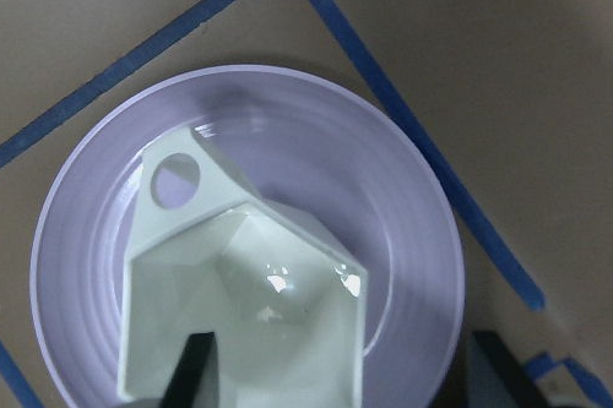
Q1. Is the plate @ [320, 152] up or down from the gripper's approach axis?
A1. up

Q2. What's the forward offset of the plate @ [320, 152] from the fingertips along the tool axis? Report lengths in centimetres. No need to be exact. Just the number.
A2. 12

